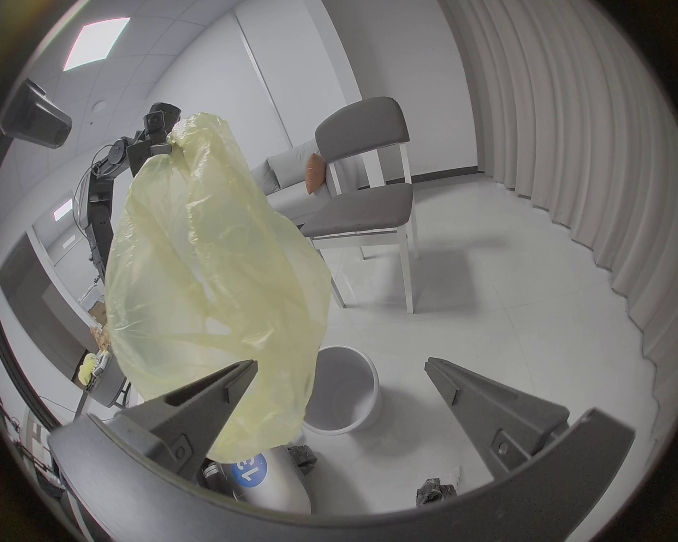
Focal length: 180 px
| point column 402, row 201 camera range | 21.9 inches |
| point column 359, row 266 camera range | 43.0 inches |
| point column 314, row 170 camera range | 48.5 inches |
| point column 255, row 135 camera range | 72.9 inches |
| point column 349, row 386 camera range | 23.1 inches |
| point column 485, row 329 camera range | 21.7 inches |
